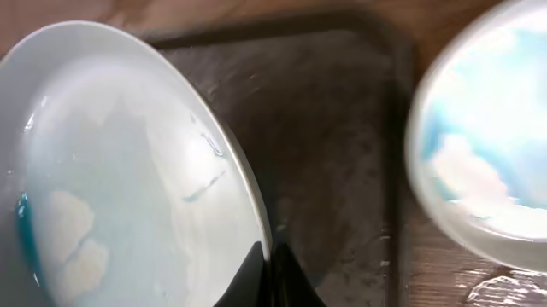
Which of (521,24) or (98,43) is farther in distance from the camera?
(521,24)

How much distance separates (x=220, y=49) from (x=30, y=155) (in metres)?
0.150

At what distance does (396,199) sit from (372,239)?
39mm

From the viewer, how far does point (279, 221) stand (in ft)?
0.806

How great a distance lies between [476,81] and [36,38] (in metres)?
0.253

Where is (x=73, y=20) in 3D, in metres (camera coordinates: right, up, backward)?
(-0.190, 0.128, -0.265)

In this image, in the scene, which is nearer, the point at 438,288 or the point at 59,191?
the point at 59,191

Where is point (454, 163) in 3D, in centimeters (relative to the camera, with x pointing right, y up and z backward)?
(13.3, -0.8, -20.0)

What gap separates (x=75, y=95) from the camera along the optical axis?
0.454ft

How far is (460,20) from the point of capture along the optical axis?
19.1 centimetres

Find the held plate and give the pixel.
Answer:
(112, 170)

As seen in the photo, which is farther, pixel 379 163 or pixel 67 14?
pixel 67 14

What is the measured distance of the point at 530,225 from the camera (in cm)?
19.5

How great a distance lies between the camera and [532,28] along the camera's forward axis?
0.572 ft

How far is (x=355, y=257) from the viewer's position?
23.5cm

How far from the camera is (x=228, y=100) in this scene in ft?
0.782

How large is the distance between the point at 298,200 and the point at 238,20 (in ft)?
0.522

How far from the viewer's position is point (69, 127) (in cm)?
14.2
